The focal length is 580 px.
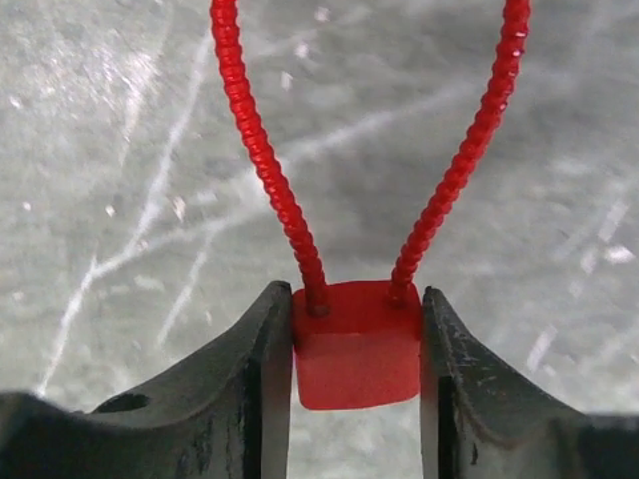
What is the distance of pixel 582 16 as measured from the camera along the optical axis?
0.140m

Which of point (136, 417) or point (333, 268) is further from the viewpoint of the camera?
point (333, 268)

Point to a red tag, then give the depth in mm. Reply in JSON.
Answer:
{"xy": [358, 358], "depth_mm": 145}

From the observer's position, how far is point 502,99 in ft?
0.369

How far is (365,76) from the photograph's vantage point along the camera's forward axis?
15.1cm

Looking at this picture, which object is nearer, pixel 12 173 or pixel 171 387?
pixel 171 387

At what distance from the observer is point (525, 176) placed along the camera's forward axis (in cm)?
16.9

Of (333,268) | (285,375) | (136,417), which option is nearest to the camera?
(136,417)

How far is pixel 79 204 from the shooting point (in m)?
0.177

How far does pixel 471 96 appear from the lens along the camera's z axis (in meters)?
0.154

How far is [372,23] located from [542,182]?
0.072 metres

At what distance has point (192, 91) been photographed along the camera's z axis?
155mm

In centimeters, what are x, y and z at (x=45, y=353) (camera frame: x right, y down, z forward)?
(-9.6, 4.0, 21.6)

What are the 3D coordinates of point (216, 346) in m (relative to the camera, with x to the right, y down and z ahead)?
(-0.018, 0.019, 0.104)

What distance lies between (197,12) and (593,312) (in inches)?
6.55

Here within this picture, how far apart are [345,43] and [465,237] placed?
0.074m

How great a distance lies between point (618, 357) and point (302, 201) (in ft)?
0.476

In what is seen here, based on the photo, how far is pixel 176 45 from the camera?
0.485 feet
